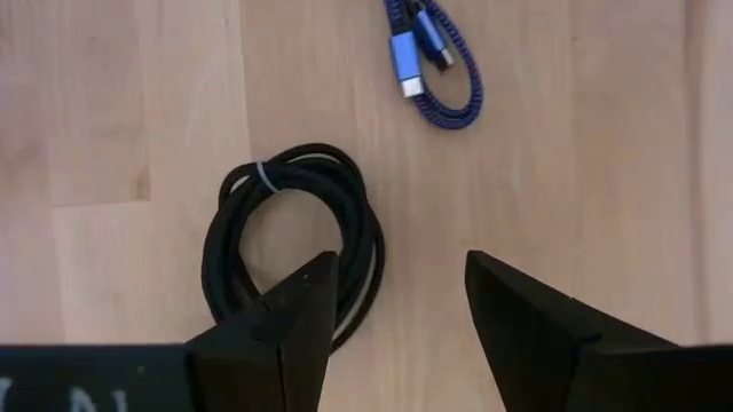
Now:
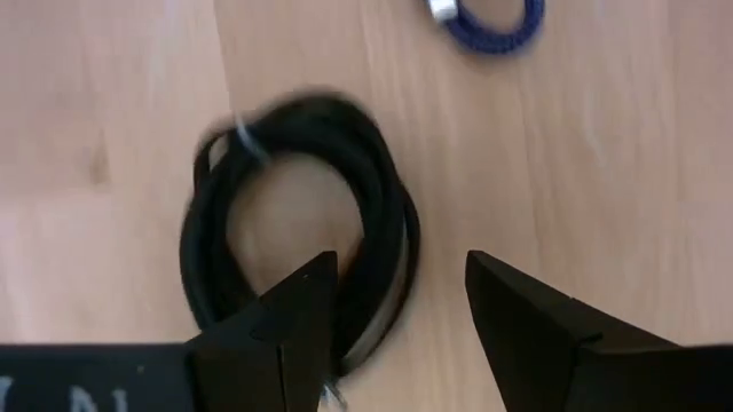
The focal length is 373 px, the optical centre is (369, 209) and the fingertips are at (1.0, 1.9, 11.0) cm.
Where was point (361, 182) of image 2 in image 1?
[343, 214]
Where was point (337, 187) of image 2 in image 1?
[325, 216]
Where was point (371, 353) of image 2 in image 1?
[343, 343]
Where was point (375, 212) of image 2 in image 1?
[351, 236]
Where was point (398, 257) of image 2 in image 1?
[368, 269]
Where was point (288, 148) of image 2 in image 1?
[290, 187]
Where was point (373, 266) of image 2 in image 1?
[348, 275]
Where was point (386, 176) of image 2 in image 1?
[362, 210]
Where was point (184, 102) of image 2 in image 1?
[215, 143]
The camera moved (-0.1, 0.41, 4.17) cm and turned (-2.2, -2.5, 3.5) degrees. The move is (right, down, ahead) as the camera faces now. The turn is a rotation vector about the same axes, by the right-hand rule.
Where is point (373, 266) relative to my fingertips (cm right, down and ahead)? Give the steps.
Same point in image 1: (348, 275)
Lens distortion: small
Without the rotation = (348, 275) rotated by (2.2, 2.5, -3.5) degrees = (368, 261)
Shift in x = 368 - 373 = -5 px, too small to triangulate
Depth by eye ≈ 11.4 cm
Right of the camera = (x - centre x) * depth / focal length = (373 - 369) * 11.4 / 373 = 0.1 cm
Down from the camera = (y - centre y) * depth / focal length = (266 - 209) * 11.4 / 373 = 1.7 cm
From the fingertips = (right, down, depth) - fingertips = (0.1, 1.7, 11.4) - (1.0, 1.9, 11.0) = (-0.9, -0.2, 0.4) cm
Between the fingers? yes
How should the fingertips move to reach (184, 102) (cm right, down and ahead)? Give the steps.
Same point in image 1: (215, 143)
Lens distortion: small
Without the rotation = (215, 143) rotated by (2.2, 2.5, -3.5) degrees = (229, 138)
Shift in x = 229 - 184 = 45 px
Pixels from centre = 229 - 369 = -140 px
Depth = (focal length * move right - pixels from centre * move ahead) / shift = (373 * (-0.1) - (-140) * 4.17) / 45 = (-37.3 - (-583.8)) / 45 = 546.5 / 45 = 12.1 cm
Right of the camera = (x - centre x) * depth / focal length = (184 - 369) * 12.1 / 373 = -6.0 cm
Down from the camera = (y - centre y) * depth / focal length = (102 - 209) * 12.1 / 373 = -3.5 cm
From the fingertips = (right, down, depth) - fingertips = (-6.0, -3.5, 12.1) - (1.0, 1.9, 11.0) = (-7.0, -5.4, 1.1) cm
Between the fingers? no
